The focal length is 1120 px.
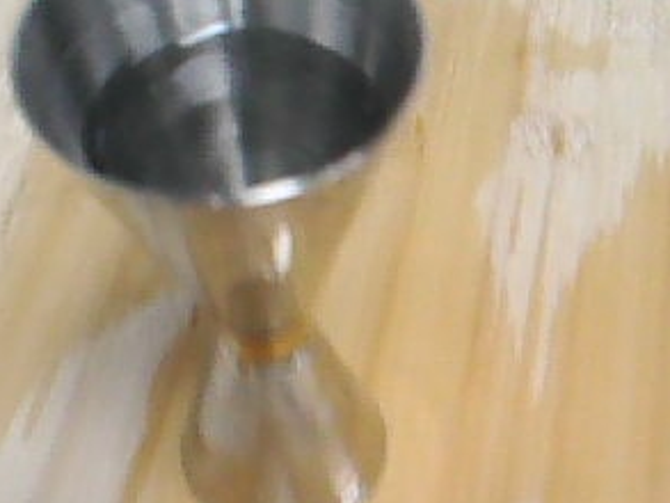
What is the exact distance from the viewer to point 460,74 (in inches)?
11.20

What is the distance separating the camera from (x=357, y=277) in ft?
0.820

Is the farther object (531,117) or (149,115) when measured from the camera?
(531,117)

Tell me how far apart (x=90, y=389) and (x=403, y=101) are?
12.9cm

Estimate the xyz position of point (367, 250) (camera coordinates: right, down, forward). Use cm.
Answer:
(0.7, 0.0, 25.4)

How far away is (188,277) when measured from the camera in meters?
0.147

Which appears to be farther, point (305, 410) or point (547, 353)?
point (547, 353)

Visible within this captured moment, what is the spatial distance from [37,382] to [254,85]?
0.117 meters

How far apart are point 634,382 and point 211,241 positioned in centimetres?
13.2

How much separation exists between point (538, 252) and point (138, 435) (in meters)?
0.097

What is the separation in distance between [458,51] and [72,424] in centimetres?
13.4

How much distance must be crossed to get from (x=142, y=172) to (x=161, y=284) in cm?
11.5

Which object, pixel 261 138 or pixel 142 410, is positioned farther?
pixel 142 410

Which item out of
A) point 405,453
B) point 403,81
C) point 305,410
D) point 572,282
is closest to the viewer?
point 403,81

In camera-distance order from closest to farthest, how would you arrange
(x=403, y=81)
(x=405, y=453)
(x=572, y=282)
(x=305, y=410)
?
(x=403, y=81), (x=305, y=410), (x=405, y=453), (x=572, y=282)

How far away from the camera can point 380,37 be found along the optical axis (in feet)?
0.455

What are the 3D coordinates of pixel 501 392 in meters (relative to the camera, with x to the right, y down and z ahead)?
(0.035, 0.029, 0.233)

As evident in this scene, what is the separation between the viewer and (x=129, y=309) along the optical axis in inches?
9.68

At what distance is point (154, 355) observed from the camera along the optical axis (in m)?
0.239

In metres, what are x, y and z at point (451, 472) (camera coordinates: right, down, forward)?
(0.023, 0.044, 0.223)

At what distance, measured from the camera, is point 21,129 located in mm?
277

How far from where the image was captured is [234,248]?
133 mm

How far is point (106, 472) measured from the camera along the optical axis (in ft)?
0.735
